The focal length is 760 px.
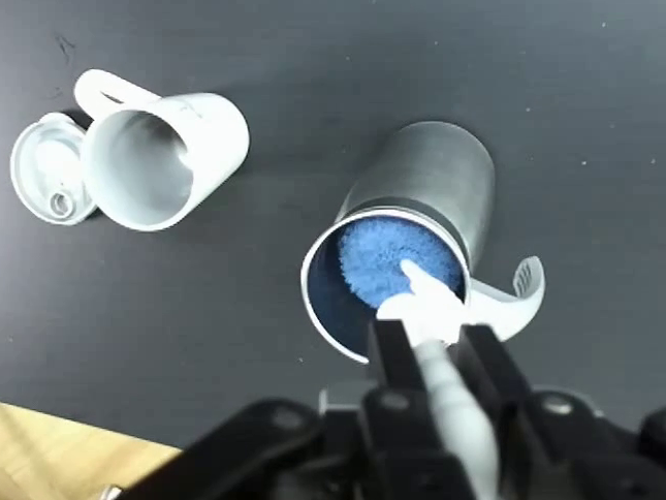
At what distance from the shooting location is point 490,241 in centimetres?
59.2

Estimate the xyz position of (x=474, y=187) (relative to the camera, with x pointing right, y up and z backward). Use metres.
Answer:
(0.089, 0.039, -0.487)

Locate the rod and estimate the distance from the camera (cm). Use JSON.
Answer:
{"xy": [460, 409], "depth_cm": 14.3}

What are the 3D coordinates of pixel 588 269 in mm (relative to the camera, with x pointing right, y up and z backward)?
(192, -15, -583)

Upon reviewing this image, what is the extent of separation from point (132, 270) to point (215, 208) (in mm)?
103

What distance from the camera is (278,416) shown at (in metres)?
0.118

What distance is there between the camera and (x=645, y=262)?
57.3cm

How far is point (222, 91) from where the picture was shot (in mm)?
601

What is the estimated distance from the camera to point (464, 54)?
55.3cm

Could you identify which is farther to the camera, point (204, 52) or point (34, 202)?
point (34, 202)

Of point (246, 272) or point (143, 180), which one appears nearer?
point (143, 180)

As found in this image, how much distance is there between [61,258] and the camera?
0.685m

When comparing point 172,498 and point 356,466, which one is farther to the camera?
point 356,466

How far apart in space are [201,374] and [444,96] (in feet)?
1.083

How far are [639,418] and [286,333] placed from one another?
29.6cm

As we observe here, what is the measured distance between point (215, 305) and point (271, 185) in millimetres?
124

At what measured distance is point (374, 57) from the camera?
0.568m

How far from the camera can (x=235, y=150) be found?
0.578m
